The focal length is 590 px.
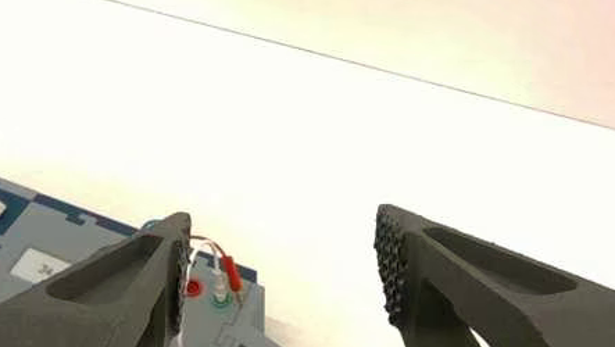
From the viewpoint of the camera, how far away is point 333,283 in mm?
541

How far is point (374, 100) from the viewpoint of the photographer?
0.700 meters

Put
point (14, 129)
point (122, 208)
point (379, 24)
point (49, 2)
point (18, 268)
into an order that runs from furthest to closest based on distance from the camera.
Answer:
point (49, 2) → point (379, 24) → point (14, 129) → point (122, 208) → point (18, 268)

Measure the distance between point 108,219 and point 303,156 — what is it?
0.238 meters

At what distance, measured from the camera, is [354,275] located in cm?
54.8

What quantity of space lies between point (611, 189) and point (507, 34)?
0.191 m

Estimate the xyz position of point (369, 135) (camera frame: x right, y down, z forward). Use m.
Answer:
(0.067, -0.044, 0.663)

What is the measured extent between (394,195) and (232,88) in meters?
0.234

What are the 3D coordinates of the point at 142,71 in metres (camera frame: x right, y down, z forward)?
(-0.206, -0.128, 0.712)

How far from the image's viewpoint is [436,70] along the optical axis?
0.715 metres

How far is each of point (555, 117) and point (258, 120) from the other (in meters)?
0.338

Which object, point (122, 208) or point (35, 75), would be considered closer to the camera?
point (122, 208)

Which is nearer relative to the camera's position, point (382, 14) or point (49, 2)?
point (382, 14)

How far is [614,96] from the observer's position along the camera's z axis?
66.5cm

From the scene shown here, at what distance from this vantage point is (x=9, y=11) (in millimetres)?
778

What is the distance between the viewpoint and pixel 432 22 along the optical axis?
67.2 cm

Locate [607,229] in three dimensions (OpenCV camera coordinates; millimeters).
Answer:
(283, 52, 600)

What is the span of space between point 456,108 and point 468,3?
122 millimetres

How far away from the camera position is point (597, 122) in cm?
69.3

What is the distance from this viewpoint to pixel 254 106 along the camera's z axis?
2.235 ft

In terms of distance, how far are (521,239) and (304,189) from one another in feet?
0.689

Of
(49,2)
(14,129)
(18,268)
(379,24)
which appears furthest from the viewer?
(49,2)

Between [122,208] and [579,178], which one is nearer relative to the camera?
[122,208]
